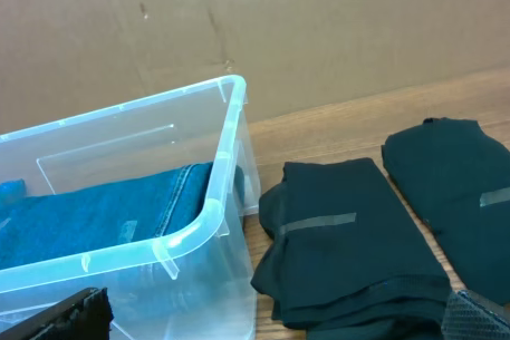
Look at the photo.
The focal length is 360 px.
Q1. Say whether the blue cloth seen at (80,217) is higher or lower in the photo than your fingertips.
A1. The blue cloth seen at (80,217) is higher in the photo.

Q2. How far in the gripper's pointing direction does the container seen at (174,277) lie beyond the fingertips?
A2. Looking down the gripper's axis, the fingertips are behind the container seen at (174,277) by 3.5 inches.

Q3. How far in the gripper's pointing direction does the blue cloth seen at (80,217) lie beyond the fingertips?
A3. Looking down the gripper's axis, the fingertips are behind the blue cloth seen at (80,217) by 9.1 inches.

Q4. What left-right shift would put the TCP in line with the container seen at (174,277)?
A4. The left/right displacement of the container seen at (174,277) relative to the tool tip is 2.3 inches left.

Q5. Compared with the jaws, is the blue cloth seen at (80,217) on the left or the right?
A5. To bring the tool in line with the blue cloth seen at (80,217), nudge it left.

